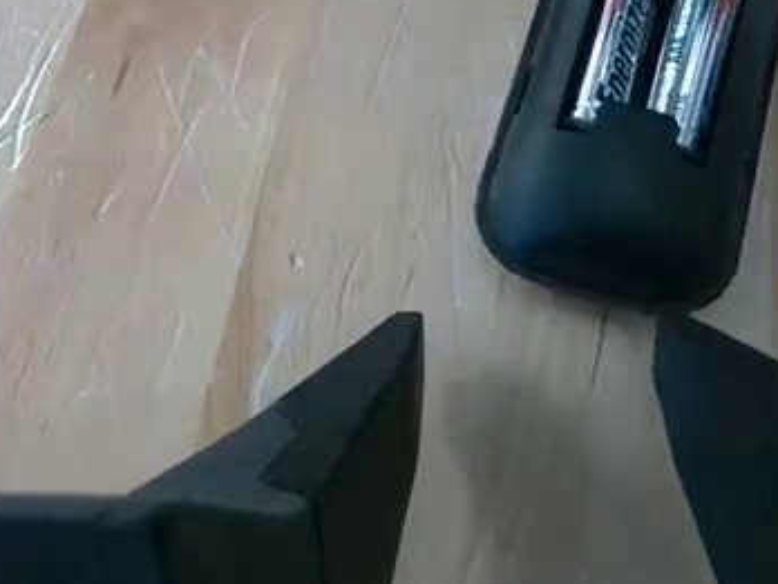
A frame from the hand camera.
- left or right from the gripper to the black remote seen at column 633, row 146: Right
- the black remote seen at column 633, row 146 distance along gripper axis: 1.2 cm
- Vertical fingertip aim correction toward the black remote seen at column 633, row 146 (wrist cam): Up
